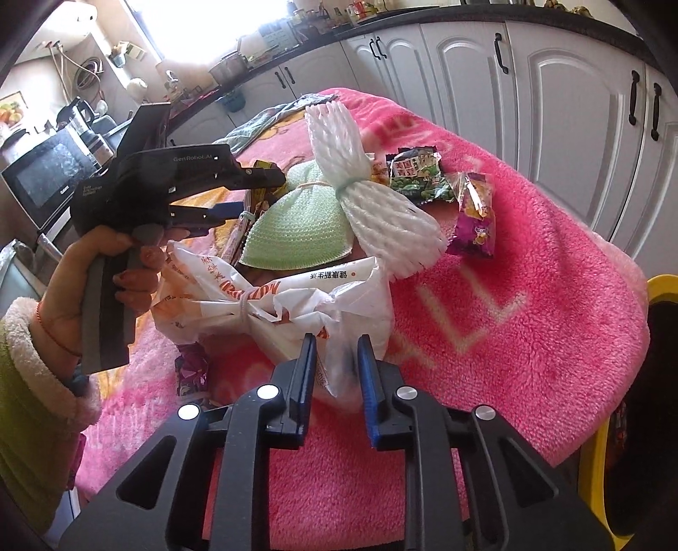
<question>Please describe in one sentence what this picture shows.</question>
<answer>In a kitchen, a hand holds a black gripper device over a surface covered with a pink fuzzy cloth, on which lie a white plastic bag, foam netting and several small wrappers, while black gripper jaws extend from the bottom of the view.</answer>
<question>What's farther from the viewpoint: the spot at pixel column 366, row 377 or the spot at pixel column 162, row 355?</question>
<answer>the spot at pixel column 162, row 355</answer>
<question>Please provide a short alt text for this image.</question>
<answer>Handheld gripper above assorted packaging on a pink cloth in a kitchen.</answer>
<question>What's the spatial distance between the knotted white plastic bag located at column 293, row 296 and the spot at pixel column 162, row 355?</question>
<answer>around 173 mm</answer>
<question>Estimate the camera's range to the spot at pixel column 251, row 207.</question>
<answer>around 208 mm</answer>
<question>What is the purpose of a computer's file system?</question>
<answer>A file system organises how data is stored, named and retrieved on a storage device.</answer>
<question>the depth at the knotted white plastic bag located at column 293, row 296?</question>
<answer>around 130 mm</answer>
